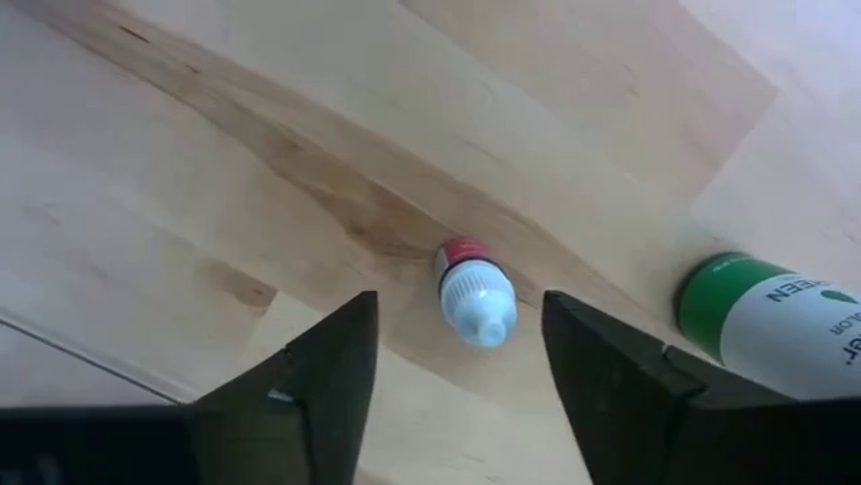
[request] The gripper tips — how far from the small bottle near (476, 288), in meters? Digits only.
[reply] 0.014
